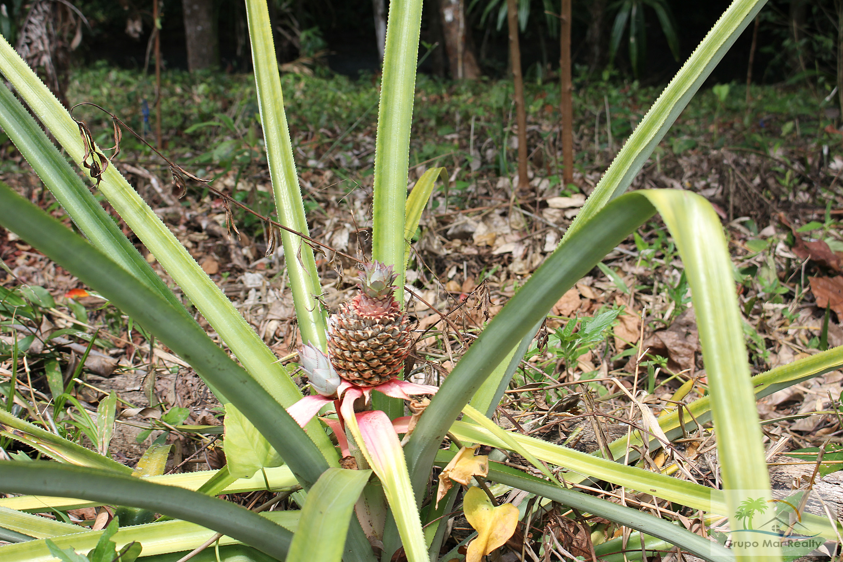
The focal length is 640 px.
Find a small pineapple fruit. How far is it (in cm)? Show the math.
Pixel: (370, 331)
Edge pixels: (362, 386), (379, 262)
Span in pixels = √((379 - 362)² + (386 - 262)²) = 125 px
Actual span ≈ 13.7 cm
Depth = focal length × actual span / span in pixels = 640 × 13.7 / 125 = 70.1 cm
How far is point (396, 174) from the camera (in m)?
0.800
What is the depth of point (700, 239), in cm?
42.0
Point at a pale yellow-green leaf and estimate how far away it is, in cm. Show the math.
Pixel: (246, 446)
Edge pixels: (225, 404), (259, 469)
Span in pixels = √((259 - 225)² + (469 - 404)²) = 73 px
Actual span ≈ 7.2 cm
Depth = focal length × actual span / span in pixels = 640 × 7.2 / 73 = 63.1 cm
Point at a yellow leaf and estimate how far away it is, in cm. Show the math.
Pixel: (462, 470)
Edge pixels: (436, 492), (485, 455)
Span in pixels = √((485 - 436)² + (492 - 455)²) = 61 px
Actual span ≈ 6.3 cm
Depth = focal length × actual span / span in pixels = 640 × 6.3 / 61 = 66.1 cm
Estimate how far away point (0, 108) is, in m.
0.704
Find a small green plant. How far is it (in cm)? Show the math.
Pixel: (582, 335)
Edge pixels: (555, 354), (619, 310)
Span in pixels = √((619 - 555)² + (354 - 310)²) = 78 px
Actual span ≈ 11.4 cm
Depth = focal length × actual span / span in pixels = 640 × 11.4 / 78 = 93.5 cm
